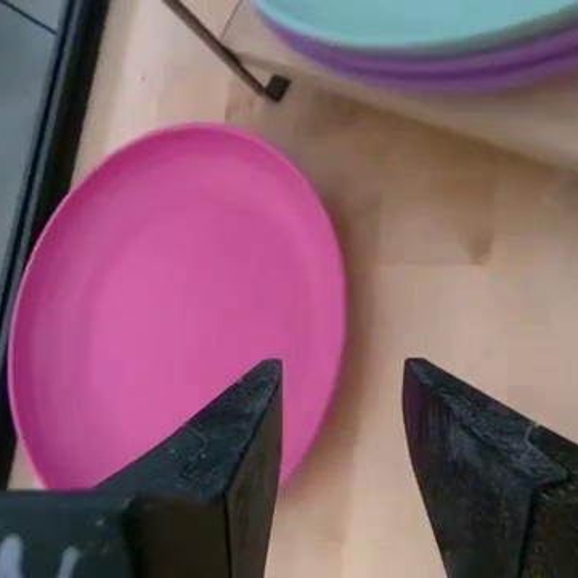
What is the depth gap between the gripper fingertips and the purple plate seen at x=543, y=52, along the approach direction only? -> About 5 centimetres.
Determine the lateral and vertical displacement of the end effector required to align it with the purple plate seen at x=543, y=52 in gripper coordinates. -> Shift 5 centimetres to the right and 7 centimetres up.
